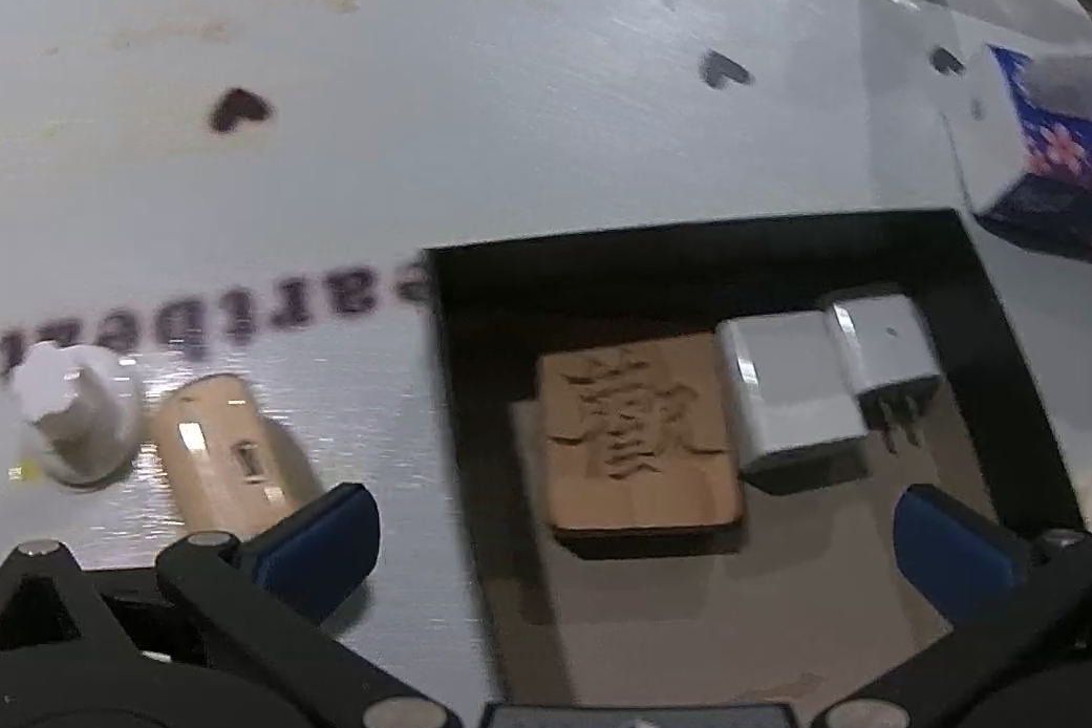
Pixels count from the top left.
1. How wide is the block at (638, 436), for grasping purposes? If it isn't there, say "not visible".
6.6 cm.
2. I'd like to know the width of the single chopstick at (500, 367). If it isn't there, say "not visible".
not visible
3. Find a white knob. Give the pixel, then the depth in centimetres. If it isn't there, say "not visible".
(72, 420), 20.6 cm
